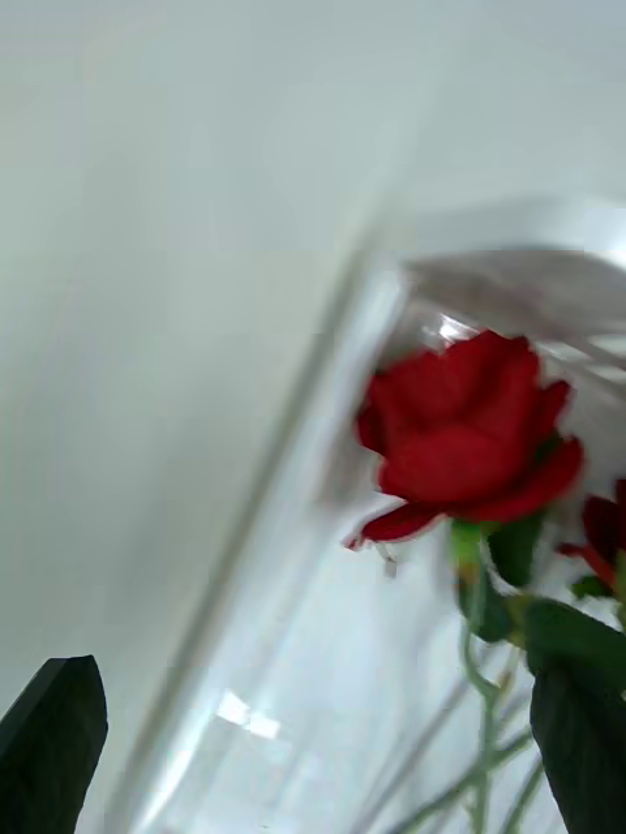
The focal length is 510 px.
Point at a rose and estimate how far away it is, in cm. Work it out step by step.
Location: (463, 437)
Endpoints: (439, 352), (468, 520)
Apparent size = √((468 - 439)² + (520 - 352)²) = 170 px
Physical size ≈ 7.4 cm
Distance from the camera = focal length · physical size / apparent size = 510 · 7.4 / 170 = 22.2 cm
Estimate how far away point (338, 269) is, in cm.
24.3
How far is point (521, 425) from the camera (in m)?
0.21
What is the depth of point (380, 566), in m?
0.27
